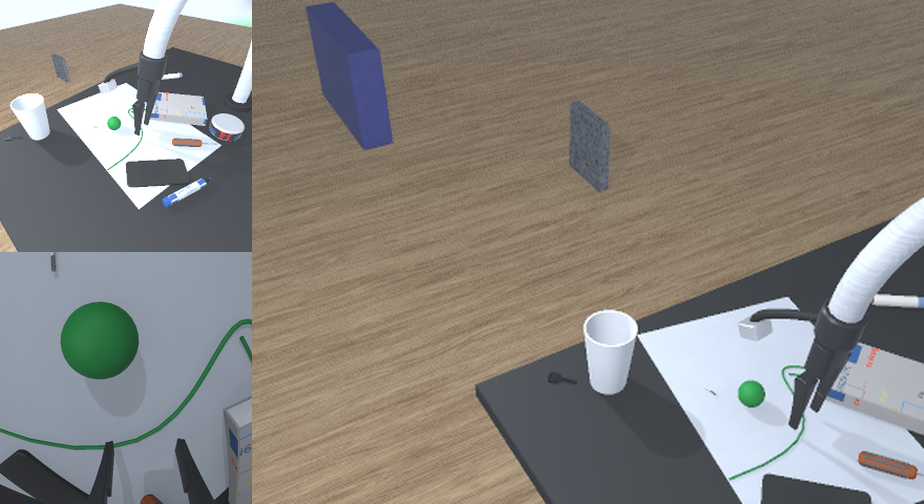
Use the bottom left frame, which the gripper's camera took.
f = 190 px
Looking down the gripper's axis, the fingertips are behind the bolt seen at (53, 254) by 0.02 m.
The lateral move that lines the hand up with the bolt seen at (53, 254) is 0.06 m left.
